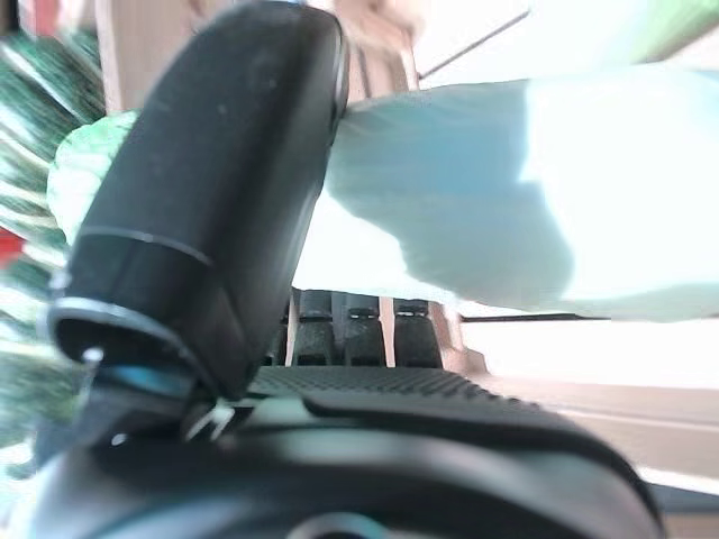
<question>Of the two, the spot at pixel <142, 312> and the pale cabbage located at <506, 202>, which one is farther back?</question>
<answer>the pale cabbage located at <506, 202></answer>
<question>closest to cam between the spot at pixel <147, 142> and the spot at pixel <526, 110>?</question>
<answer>the spot at pixel <147, 142></answer>
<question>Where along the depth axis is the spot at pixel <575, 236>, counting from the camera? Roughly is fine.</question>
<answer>0.09 m</answer>
